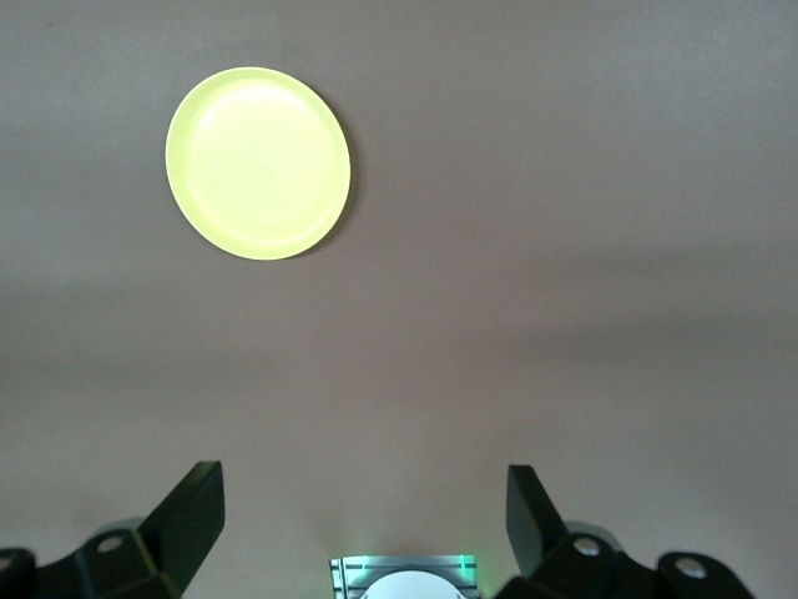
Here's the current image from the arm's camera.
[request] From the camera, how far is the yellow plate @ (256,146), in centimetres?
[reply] 48.6
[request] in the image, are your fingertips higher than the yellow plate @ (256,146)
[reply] no
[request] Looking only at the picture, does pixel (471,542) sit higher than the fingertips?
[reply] no
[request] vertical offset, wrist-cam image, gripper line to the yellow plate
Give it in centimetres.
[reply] up 17.7
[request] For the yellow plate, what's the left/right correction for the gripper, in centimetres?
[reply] left 13.3
